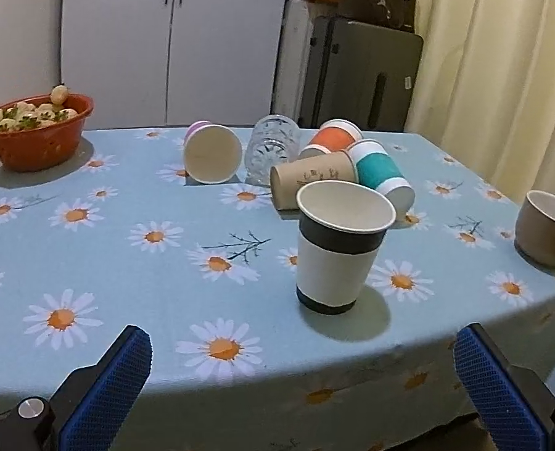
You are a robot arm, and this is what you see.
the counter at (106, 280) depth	12 inches.
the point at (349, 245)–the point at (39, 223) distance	13 inches.
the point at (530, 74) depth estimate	34 inches.
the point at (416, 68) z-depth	52 inches.
